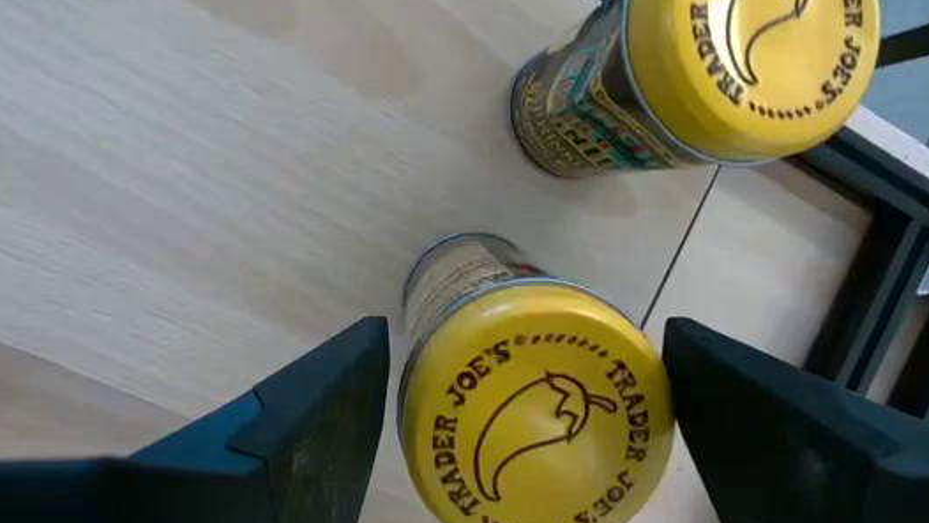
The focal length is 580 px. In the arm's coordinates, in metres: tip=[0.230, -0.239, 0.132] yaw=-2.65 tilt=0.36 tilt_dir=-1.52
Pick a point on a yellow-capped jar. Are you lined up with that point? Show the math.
Yellow-capped jar: pixel (536, 426)
Going straight down, the gripper lands at: (527, 341)
Gap right in the picture ≈ -0.003 m
Gap up in the picture ≈ -0.008 m
Picture right, in the arm's axes = (cos(yaw), sin(yaw)) = (cos(-2.65), sin(-2.65)) = (-0.882, -0.472)
Picture up, in the arm's axes = (-sin(yaw), cos(yaw)) = (0.472, -0.882)
Move = gap right * picture right + gap up * picture up = -0.003 * (-0.882, -0.472) + (-0.008) * (0.472, -0.882) = (-0.001, 0.008) m
New position = tip + move = (0.230, -0.239) + (-0.001, 0.008) = (0.229, -0.231) m
Distance to move = sqrt((-0.001)^2 + 0.008^2) = 0.008 m
Lined up (within 0.02 m)? 0.008 < 0.02, so yes
